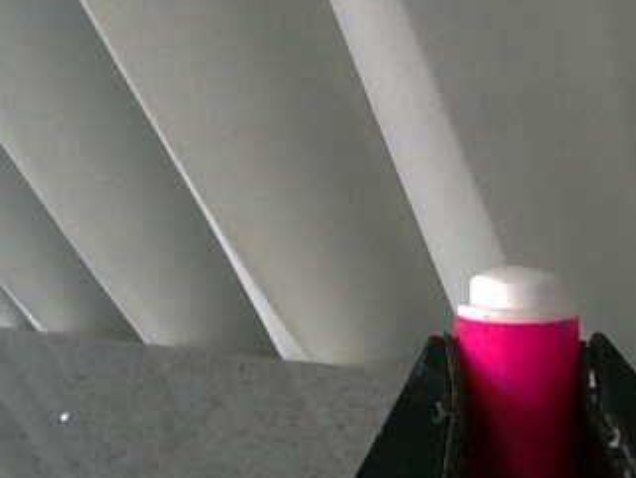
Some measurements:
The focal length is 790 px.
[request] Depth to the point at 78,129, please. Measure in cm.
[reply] 49.8 cm
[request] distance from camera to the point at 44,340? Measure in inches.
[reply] 29.8 in
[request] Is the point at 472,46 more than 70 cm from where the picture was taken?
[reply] No
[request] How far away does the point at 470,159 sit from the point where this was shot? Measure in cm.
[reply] 34.7 cm
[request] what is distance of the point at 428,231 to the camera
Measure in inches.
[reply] 15.3 in
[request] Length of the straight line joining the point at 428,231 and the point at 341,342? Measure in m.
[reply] 0.163 m
